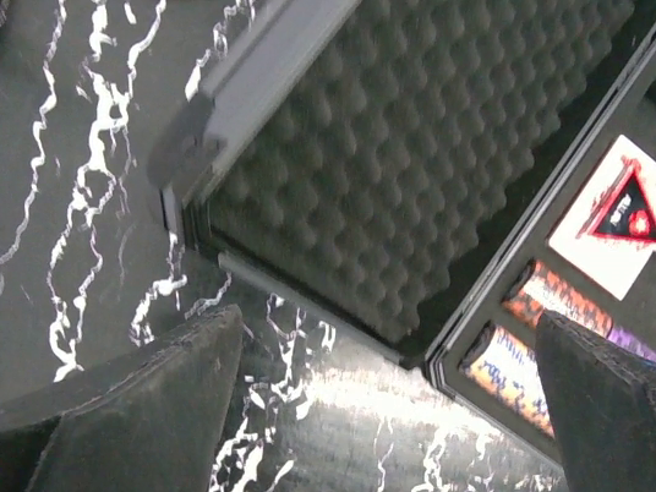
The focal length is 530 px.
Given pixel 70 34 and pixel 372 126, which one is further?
pixel 70 34

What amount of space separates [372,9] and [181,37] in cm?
21.2

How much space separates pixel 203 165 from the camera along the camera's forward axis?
0.183 metres

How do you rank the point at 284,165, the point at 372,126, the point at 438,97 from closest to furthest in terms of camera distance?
the point at 284,165
the point at 372,126
the point at 438,97

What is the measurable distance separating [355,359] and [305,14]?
0.844 ft

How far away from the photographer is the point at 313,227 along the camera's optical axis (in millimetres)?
252

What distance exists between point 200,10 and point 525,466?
41.5 centimetres

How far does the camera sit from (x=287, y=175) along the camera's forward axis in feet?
0.741

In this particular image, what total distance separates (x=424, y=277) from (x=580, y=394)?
0.223 m

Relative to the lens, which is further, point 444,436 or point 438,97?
point 444,436

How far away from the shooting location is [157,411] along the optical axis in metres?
0.100

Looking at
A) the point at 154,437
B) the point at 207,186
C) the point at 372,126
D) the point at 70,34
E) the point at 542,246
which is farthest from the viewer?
the point at 70,34

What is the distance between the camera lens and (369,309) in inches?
12.05

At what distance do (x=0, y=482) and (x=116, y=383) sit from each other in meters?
0.032

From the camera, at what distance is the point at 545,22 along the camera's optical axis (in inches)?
11.64

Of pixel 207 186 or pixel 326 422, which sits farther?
pixel 326 422

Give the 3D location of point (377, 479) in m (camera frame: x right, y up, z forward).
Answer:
(0.037, -0.174, 0.388)

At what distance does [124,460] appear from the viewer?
0.089 m

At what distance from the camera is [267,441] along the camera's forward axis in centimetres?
38.5

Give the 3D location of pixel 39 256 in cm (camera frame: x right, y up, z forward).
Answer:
(-19.2, -0.7, 38.0)

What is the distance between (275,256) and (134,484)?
154 mm

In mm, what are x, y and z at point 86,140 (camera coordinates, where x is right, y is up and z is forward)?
(-162, 72, 381)

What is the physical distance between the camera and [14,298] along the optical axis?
0.379m
